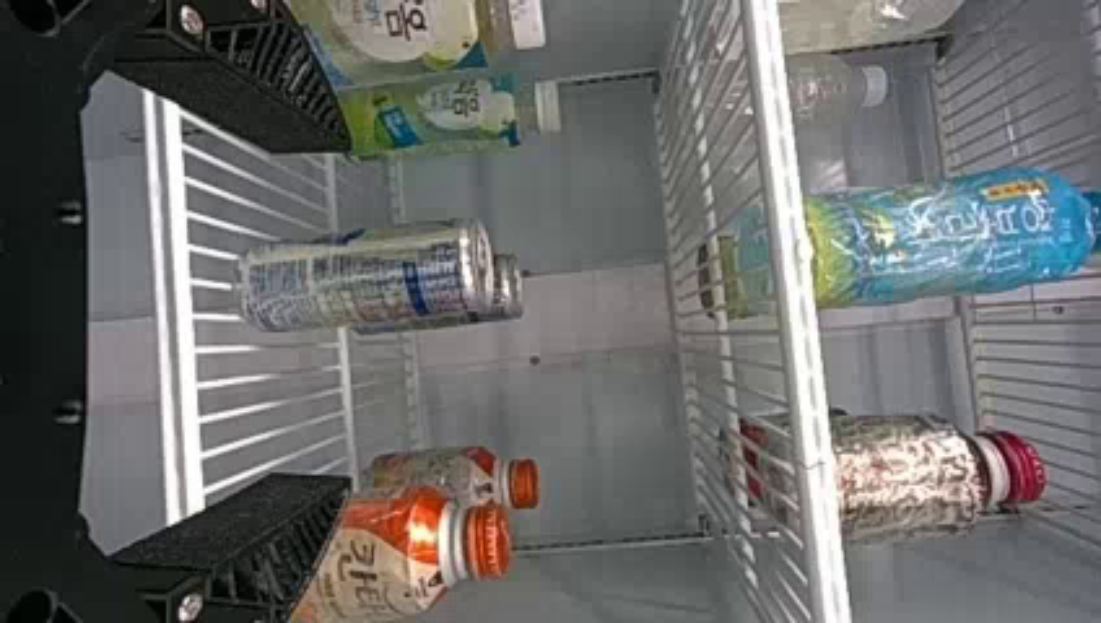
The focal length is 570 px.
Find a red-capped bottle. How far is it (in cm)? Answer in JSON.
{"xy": [479, 478], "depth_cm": 42.4}
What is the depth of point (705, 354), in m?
0.529
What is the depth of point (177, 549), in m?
0.113
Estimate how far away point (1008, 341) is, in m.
0.514
